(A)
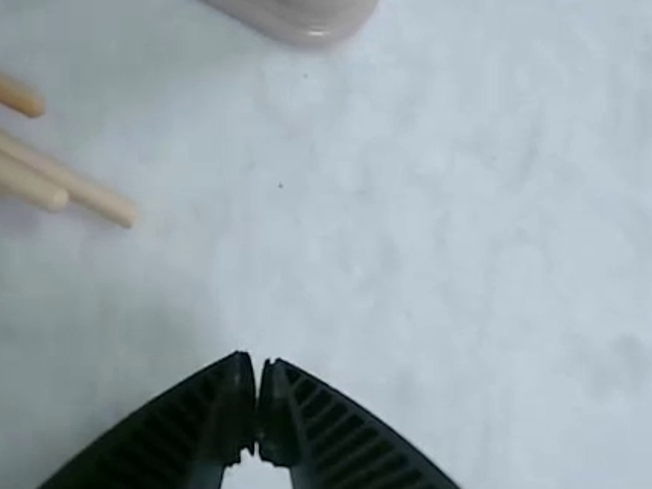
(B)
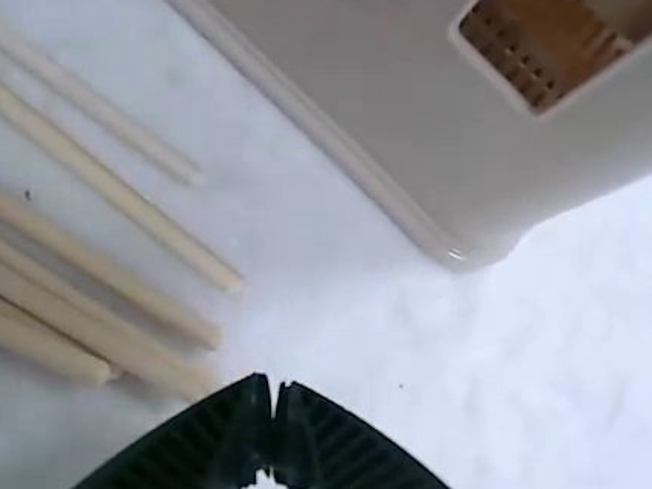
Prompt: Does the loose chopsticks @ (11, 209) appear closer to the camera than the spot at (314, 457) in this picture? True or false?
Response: False

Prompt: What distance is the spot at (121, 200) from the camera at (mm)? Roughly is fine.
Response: Along the camera's viewing axis, the spot at (121, 200) is 175 mm out.

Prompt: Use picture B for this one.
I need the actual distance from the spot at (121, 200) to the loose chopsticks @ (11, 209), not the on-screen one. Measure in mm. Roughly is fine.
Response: The vector from the spot at (121, 200) to the loose chopsticks @ (11, 209) has a length of 26 mm.

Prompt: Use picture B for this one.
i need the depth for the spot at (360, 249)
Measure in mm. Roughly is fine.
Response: By my estimate, the spot at (360, 249) is 199 mm from the camera.

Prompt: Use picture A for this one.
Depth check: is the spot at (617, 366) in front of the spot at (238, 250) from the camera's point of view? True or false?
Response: False

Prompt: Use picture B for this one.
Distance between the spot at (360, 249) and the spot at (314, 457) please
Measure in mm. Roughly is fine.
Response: From the spot at (360, 249) to the spot at (314, 457) it is 99 mm.

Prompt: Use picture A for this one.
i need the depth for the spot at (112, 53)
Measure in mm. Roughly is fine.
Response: The estimated depth of the spot at (112, 53) from the camera is 169 mm.

